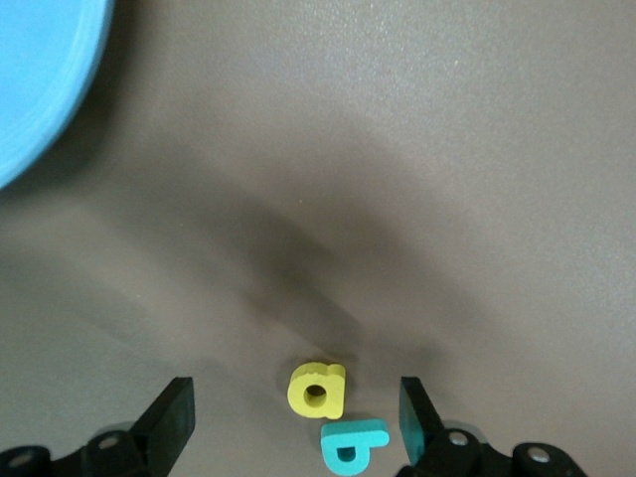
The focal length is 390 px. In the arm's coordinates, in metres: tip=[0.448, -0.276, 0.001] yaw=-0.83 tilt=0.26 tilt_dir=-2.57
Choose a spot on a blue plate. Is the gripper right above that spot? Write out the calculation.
Blue plate: at (52, 39)
Spot straight below the gripper: (297, 385)
Gap right in the image ≈ -0.075 m
Gap up in the image ≈ 0.136 m
Image right, in the arm's axes = (cos(yaw), sin(yaw)) = (cos(-0.83), sin(-0.83)) = (0.675, -0.738)
Image up, in the arm's axes = (-sin(yaw), cos(yaw)) = (0.738, 0.675)
Move = gap right * image right + gap up * image up = -0.075 * (0.675, -0.738) + 0.136 * (0.738, 0.675) = (0.050, 0.147) m
Goal = tip + move = (0.448, -0.276) + (0.050, 0.147) = (0.498, -0.129) m
Distance to move = sqrt(0.050^2 + 0.147^2) = 0.155 m
Lined up (within 0.02 m)? 0.155 >= 0.02, so no
